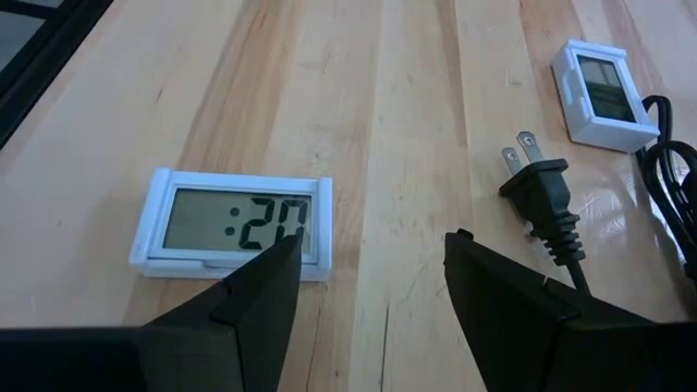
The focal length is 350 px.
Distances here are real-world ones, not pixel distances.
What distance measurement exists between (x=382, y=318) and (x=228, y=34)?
0.496 feet

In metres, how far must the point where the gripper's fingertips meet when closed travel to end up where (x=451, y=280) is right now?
0.021

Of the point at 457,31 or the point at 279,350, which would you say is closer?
the point at 279,350

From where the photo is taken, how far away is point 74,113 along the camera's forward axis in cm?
14.4

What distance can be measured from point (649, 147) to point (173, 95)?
0.750ft

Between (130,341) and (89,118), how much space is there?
0.470ft

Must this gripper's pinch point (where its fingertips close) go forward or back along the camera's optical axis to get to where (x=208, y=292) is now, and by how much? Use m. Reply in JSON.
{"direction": "back", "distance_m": 0.038}

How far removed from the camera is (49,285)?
0.374ft

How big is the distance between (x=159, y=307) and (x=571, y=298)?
11.5cm

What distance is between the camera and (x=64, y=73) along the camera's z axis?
153 mm

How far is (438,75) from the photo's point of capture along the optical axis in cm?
18.6

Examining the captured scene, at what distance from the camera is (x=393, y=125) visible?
0.166m

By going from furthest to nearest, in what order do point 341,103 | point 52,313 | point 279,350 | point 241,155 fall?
point 341,103
point 241,155
point 52,313
point 279,350

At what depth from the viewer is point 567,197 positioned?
136 mm

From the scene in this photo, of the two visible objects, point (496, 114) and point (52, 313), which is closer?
point (52, 313)

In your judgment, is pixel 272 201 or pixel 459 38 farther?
pixel 459 38

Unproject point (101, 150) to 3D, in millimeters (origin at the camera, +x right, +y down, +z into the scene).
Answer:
(-95, -17, 138)

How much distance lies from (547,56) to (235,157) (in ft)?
0.615

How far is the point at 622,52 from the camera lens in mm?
198

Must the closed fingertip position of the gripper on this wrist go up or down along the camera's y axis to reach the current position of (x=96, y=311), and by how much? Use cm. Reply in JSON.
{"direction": "down", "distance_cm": 1.8}

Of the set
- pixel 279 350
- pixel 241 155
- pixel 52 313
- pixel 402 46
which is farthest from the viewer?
pixel 402 46

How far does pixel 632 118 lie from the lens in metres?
0.176

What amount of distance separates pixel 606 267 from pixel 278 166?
0.142 metres

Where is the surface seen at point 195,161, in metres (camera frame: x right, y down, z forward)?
(-0.060, -0.013, 0.143)

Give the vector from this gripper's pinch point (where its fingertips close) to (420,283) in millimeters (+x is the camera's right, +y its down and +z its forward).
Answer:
(17, 14, 24)

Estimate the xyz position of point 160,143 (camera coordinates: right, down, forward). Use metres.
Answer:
(-0.075, -0.021, 0.143)

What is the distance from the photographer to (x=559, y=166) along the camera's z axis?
136 millimetres
